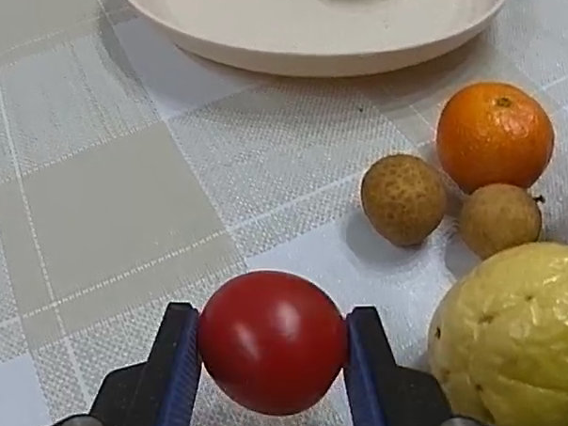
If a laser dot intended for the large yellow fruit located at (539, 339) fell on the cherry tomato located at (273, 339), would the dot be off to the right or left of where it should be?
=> left
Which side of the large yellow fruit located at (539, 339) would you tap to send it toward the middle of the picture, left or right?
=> right
